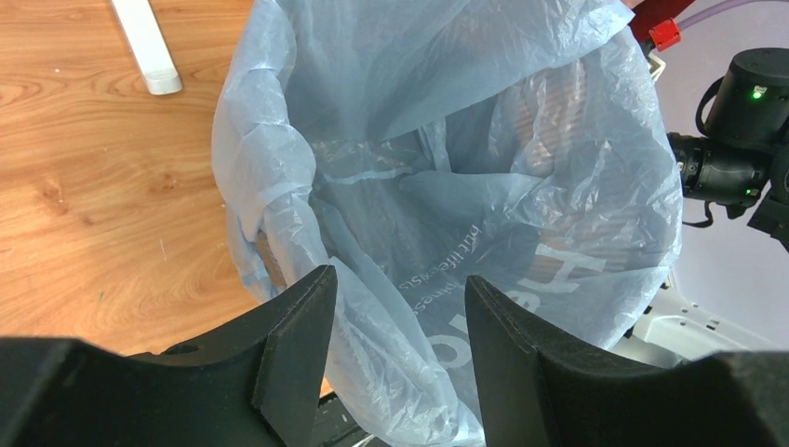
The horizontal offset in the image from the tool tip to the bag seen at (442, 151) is 0.037 m right.
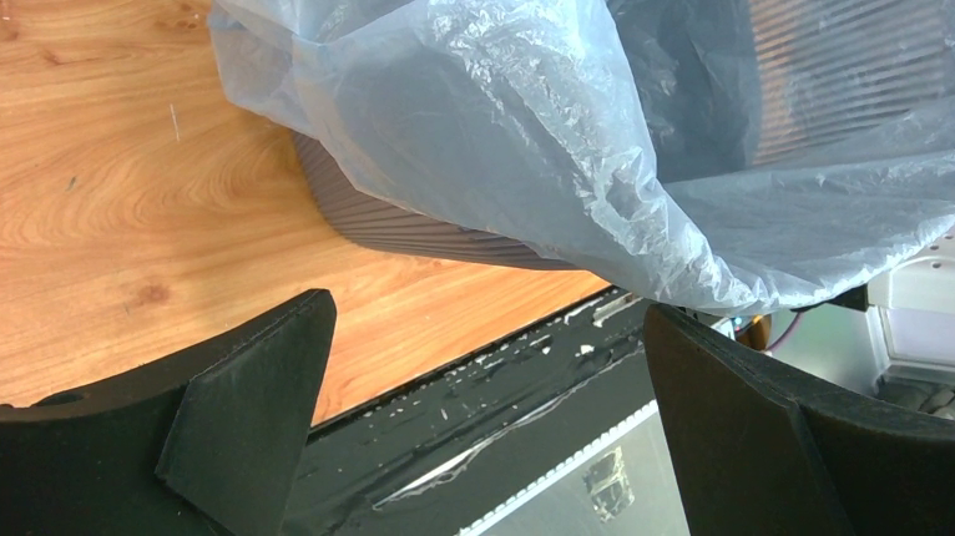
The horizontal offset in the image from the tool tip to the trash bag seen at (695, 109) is 0.112 m right.
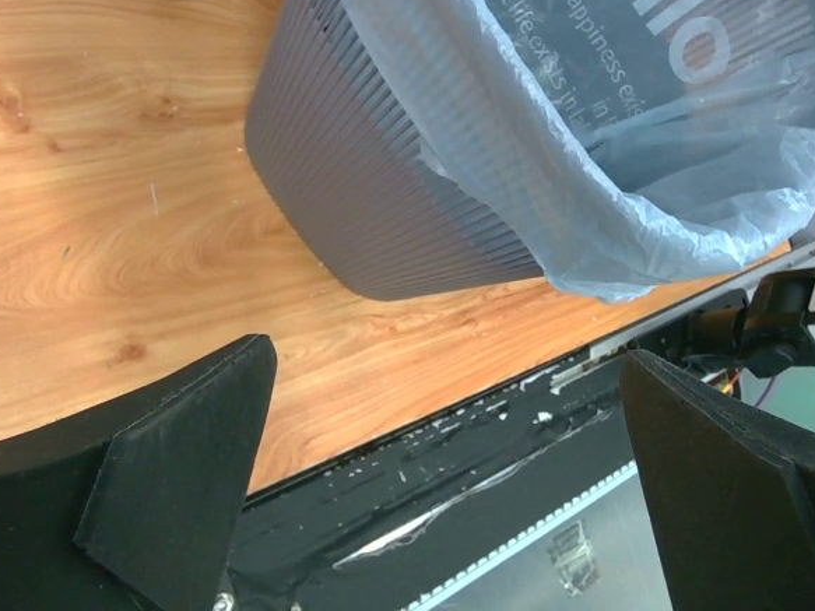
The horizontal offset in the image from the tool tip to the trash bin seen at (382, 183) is 0.035 m left.
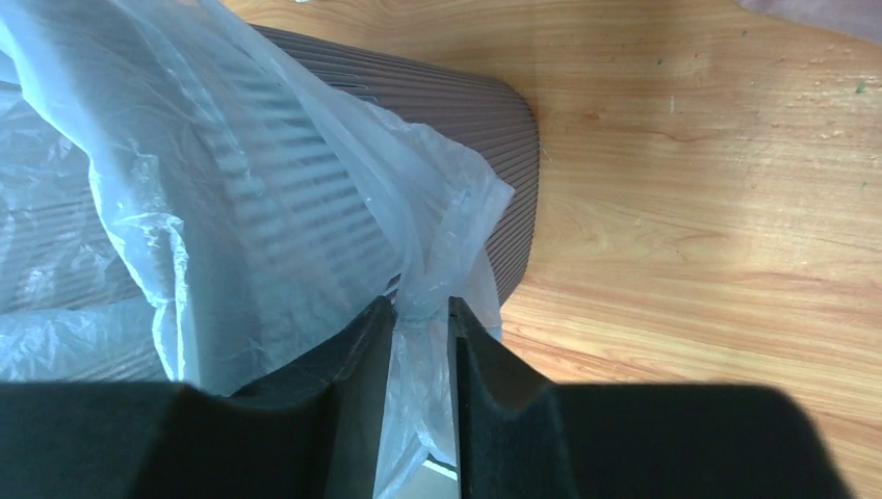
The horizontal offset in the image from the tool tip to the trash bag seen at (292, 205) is 0.032 m left.
